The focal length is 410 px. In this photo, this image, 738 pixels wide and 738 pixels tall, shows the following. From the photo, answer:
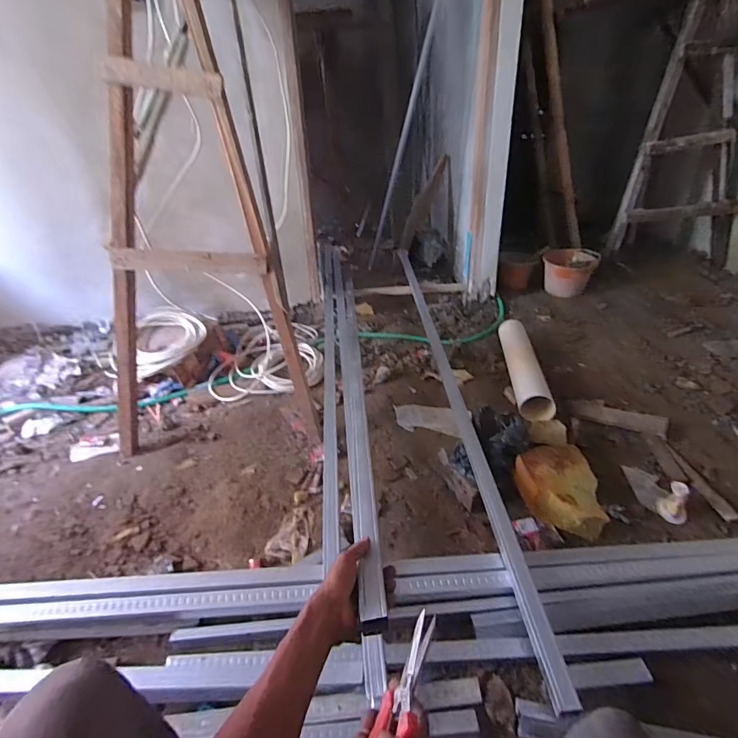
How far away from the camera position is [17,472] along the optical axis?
1351mm

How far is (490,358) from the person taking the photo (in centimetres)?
179.5

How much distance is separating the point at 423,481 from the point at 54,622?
0.892 metres

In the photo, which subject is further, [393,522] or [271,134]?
[271,134]

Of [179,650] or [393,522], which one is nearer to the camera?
[179,650]

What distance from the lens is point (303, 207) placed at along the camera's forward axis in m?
1.963

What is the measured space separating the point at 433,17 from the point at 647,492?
7.287 feet

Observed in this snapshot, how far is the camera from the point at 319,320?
216.7 centimetres

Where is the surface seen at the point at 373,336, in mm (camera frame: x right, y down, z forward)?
(28, -167, 2056)

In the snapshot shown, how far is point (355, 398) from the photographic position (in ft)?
3.513

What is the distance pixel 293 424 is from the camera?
1520 mm

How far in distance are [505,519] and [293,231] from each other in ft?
5.357

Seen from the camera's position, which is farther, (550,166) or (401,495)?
(550,166)

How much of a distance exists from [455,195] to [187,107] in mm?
1585

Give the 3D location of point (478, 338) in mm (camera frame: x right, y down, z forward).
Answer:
(525, -149, 1942)

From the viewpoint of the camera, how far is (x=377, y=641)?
29.08 inches

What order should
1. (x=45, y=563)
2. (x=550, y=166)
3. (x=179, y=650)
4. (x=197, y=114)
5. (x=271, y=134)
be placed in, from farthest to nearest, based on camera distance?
(x=550, y=166), (x=271, y=134), (x=197, y=114), (x=45, y=563), (x=179, y=650)

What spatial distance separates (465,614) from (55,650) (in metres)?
0.818

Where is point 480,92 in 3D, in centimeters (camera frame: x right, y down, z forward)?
(50.8, -125.5, 180.7)

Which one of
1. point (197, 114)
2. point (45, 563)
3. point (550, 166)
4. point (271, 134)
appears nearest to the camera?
point (45, 563)

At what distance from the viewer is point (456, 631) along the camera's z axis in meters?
0.836

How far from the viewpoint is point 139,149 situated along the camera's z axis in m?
1.232

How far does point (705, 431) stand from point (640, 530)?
0.509 metres
